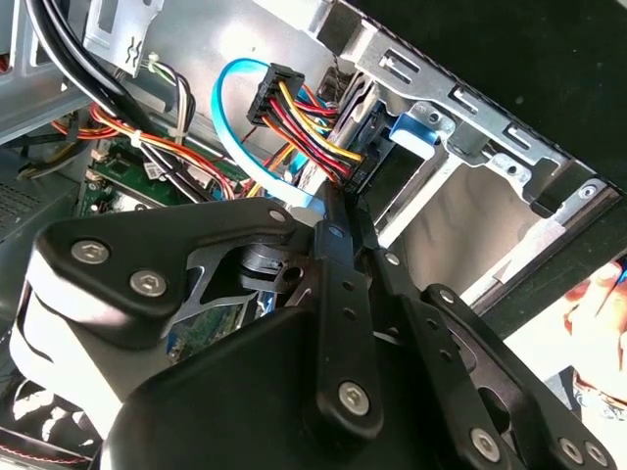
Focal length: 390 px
Between the surface at x=603, y=410 and the surface at x=288, y=391, which is nearer the lens?
Answer: surface at x=288, y=391
Between the surface at x=375, y=123 and the surface at x=17, y=221, which is nearer the lens?
Answer: surface at x=375, y=123
Between the surface at x=104, y=382 and the surface at x=248, y=133, which is nearer the lens?
Answer: surface at x=104, y=382
More than 60 centimetres between the camera and the surface at x=214, y=60? (Y/N)
Answer: N
